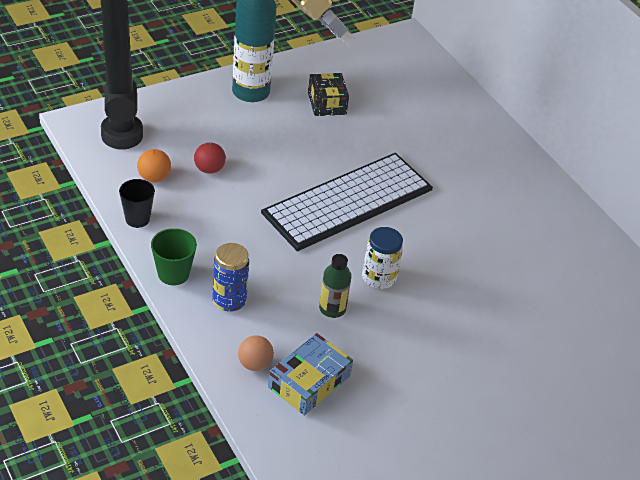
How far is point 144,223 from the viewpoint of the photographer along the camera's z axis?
2.424m

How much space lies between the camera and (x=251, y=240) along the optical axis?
7.975ft

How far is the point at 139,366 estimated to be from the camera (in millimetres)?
3355

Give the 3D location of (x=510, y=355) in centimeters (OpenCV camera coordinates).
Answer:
(36.2, 21.9, 227.9)

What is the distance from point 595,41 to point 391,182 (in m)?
0.511

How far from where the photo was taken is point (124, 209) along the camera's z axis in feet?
7.863

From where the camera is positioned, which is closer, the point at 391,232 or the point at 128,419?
the point at 391,232

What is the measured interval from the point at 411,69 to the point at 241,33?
0.475 meters

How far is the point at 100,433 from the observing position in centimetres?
318.6

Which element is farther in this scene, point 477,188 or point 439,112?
point 439,112

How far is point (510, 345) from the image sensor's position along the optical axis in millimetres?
2296

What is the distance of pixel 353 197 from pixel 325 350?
453 millimetres

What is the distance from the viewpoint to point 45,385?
3.280 metres

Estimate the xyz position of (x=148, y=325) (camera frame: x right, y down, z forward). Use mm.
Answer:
(-495, 247, 3463)

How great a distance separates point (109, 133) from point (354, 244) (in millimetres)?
585

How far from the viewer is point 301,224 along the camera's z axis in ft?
8.046

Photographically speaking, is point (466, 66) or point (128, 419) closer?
point (466, 66)

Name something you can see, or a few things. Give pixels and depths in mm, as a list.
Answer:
- box (310, 373): 2141 mm
- cup (173, 255): 2353 mm
